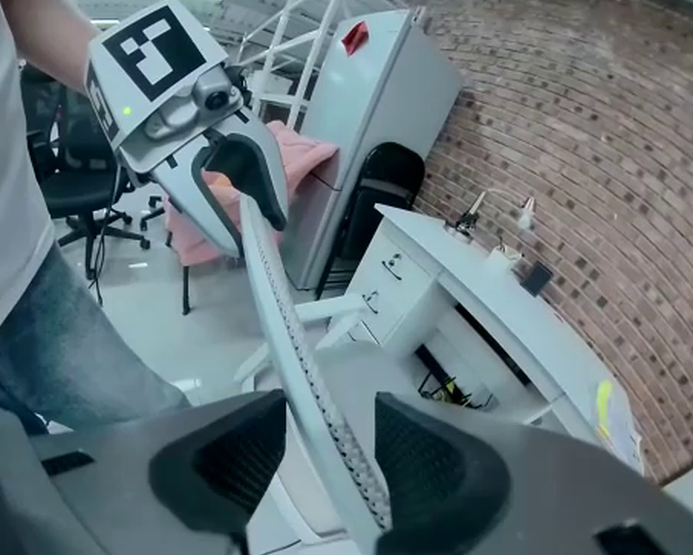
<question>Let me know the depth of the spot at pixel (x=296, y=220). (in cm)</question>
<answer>Approx. 128.7 cm.</answer>
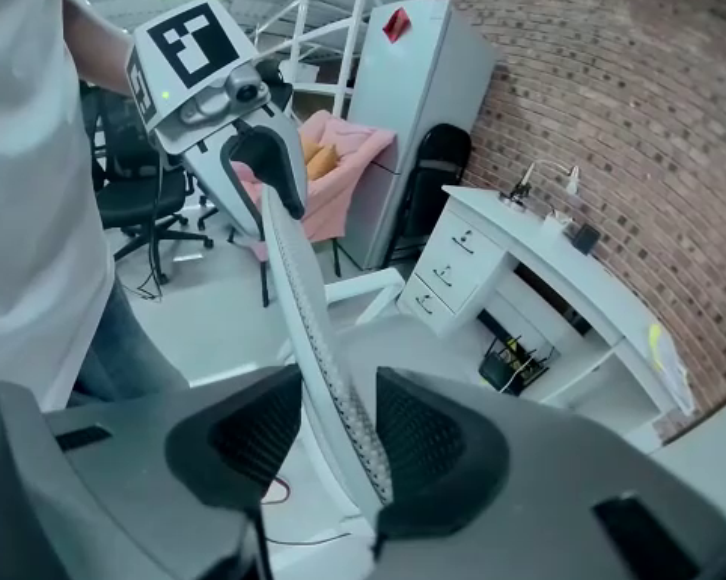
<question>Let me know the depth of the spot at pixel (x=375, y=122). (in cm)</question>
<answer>Approx. 98.1 cm.</answer>
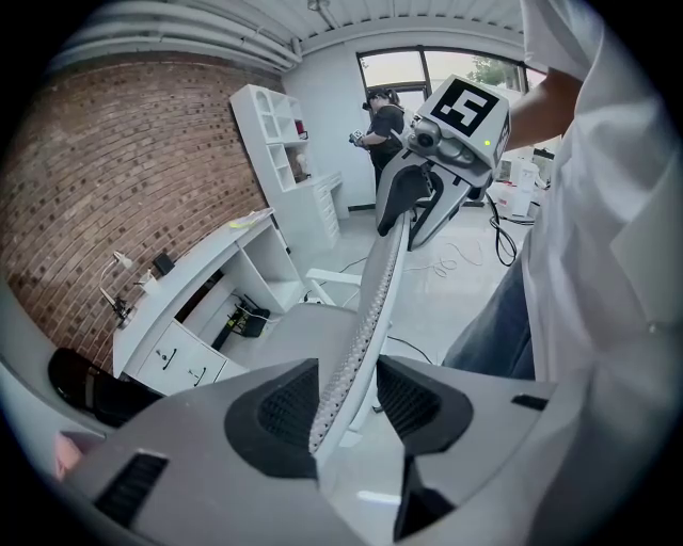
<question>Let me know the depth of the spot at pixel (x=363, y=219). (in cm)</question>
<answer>Approx. 232.3 cm.</answer>
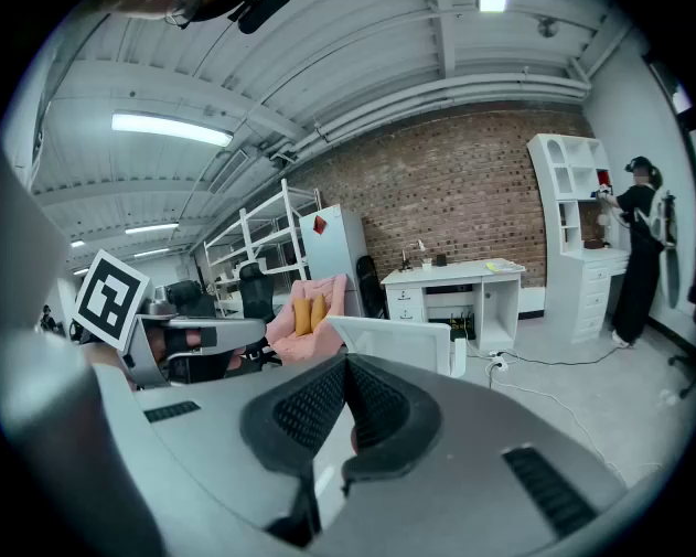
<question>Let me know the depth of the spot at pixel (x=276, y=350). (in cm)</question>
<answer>Approx. 126.1 cm.</answer>
